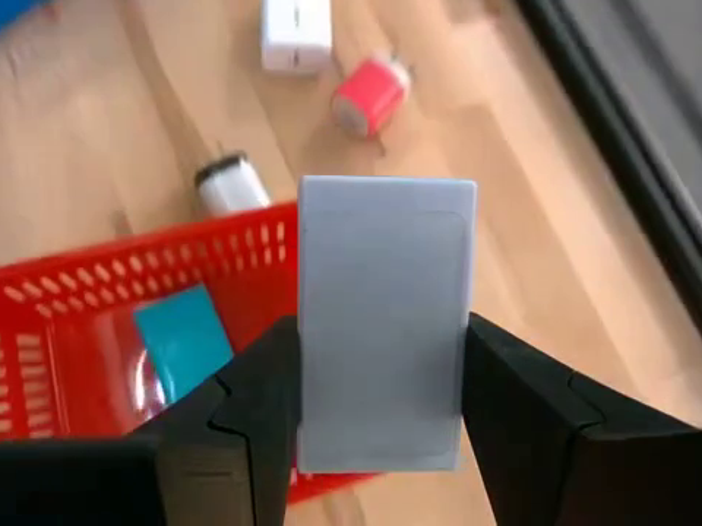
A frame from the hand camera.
What's the z-distance of the teal block at (187, 339) from the camera? [cm]
21.9 centimeters
How far is the pale grey-white flat block at (385, 292) located from the point at (224, 47)? [cm]
24.5 centimeters
The point at (595, 253) is further than the pale grey-white flat block at (385, 292) by how much? [cm]
18.8 centimeters
I'd like to know the distance between the red basket at (50, 351) and the point at (595, 253). [cm]
29.8 centimeters
Need depth of the red basket at (50, 351) from the camera. [cm]
22.2 centimeters
